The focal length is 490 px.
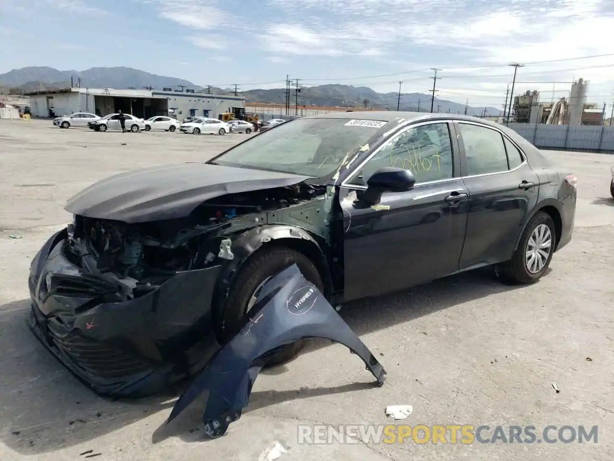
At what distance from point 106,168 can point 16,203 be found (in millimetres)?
5475

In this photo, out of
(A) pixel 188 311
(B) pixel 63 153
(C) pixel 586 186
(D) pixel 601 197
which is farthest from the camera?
(B) pixel 63 153

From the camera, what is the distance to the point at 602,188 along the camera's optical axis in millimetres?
13086

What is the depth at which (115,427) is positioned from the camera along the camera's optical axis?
264 centimetres

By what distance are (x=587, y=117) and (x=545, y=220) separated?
63247 millimetres

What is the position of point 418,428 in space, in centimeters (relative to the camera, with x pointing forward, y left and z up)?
(277, -62, -111)

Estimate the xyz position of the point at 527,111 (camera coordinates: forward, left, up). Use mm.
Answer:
(66000, -29602, 16009)

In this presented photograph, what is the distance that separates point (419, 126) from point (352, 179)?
99cm

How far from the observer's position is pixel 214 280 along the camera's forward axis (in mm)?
2812

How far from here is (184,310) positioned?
2730mm

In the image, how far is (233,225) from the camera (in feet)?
9.83

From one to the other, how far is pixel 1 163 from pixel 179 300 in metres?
13.7

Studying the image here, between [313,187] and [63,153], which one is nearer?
[313,187]

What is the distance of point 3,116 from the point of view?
2356 inches

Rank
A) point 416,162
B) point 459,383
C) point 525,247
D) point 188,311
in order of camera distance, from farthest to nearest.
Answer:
point 525,247 → point 416,162 → point 459,383 → point 188,311

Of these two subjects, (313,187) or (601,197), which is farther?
(601,197)

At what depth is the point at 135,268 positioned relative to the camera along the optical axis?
2.86m

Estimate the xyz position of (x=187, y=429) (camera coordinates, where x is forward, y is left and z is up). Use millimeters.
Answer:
(2652, 646, -1071)

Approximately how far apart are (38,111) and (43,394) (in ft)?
256

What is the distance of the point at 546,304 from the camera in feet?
15.2

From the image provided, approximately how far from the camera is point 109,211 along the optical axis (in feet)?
9.30

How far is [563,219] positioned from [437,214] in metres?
2.10

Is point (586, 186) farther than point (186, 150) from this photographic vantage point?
No
